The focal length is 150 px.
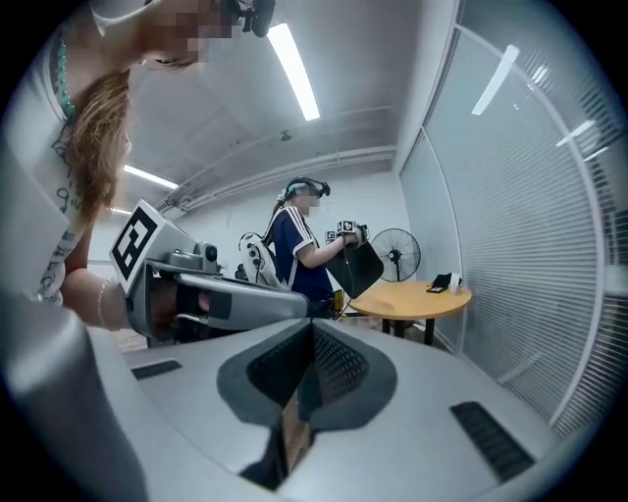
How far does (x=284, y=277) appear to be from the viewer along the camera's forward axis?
732mm

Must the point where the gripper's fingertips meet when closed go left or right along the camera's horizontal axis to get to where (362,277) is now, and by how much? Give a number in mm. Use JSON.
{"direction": "right", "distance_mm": 316}

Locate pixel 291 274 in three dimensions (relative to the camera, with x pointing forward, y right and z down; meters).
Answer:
(0.709, -0.110, 0.137)

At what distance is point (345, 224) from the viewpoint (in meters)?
0.741

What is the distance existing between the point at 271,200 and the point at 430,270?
3.038 m

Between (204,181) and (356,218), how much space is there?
3.911 m

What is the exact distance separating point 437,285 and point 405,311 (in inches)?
22.41

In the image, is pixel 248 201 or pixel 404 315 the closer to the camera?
pixel 404 315

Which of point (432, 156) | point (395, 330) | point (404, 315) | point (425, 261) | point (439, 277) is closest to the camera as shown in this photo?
point (404, 315)

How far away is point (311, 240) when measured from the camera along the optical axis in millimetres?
692

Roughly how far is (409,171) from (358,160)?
867 mm

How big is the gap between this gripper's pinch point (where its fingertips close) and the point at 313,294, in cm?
61.7

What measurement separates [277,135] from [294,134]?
671mm

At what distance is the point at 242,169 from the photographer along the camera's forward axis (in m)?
3.015

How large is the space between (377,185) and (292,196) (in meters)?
2.163

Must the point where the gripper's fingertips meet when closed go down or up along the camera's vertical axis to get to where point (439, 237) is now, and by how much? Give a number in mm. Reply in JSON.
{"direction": "up", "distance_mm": 143}

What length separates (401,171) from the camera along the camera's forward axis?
6.690 feet

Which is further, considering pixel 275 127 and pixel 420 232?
pixel 275 127

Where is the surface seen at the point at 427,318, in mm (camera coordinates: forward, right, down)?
(597, 572, 366)

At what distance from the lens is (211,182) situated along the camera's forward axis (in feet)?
10.766

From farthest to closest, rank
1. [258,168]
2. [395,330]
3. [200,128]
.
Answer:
[258,168] > [200,128] > [395,330]

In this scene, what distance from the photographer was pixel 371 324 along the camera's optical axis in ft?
6.733

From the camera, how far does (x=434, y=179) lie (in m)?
1.228

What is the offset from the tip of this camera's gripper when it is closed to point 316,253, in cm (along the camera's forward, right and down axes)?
(58.2, 1.6, -1.8)

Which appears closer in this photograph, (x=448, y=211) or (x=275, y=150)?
(x=448, y=211)

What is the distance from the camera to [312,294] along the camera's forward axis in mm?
695

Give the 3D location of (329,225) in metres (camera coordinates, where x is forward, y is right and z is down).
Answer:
(2.650, 0.267, -0.365)
